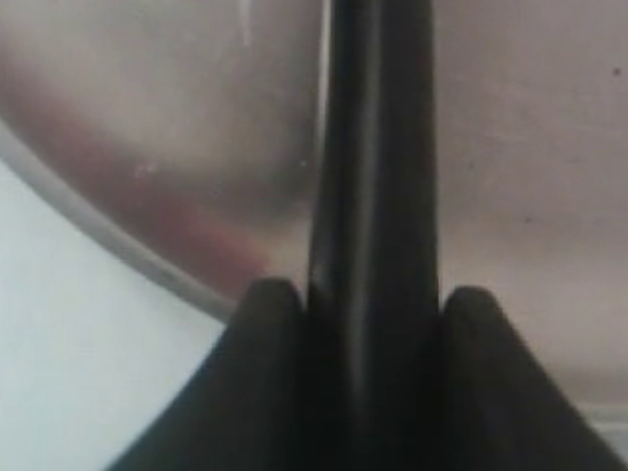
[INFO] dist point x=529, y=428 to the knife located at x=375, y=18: 7 cm
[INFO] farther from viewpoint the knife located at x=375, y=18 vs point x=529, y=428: the knife located at x=375, y=18
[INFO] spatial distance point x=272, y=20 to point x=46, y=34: 4 cm
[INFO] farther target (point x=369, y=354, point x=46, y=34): point x=46, y=34
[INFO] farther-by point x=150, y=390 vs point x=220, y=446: 8 cm
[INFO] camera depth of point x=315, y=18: 17 cm
